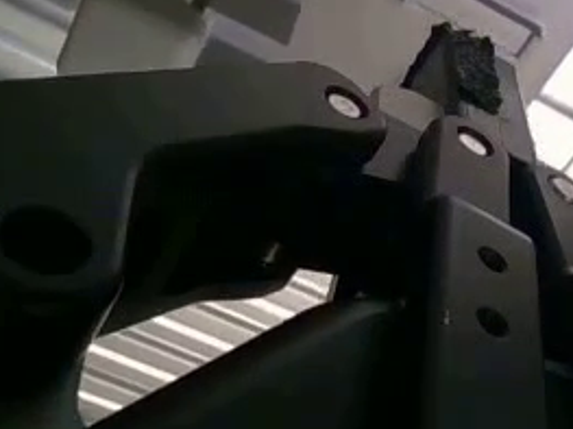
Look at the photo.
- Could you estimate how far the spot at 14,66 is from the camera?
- Close to 39.5 centimeters.
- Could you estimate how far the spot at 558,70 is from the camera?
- Close to 35.6 centimeters.
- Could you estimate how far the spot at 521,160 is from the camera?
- Close to 12.3 centimeters.
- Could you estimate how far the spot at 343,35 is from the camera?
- Close to 35.4 centimeters.
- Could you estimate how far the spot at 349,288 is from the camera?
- Close to 11.0 centimeters.
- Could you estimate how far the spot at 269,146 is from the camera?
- Close to 9.9 centimeters.
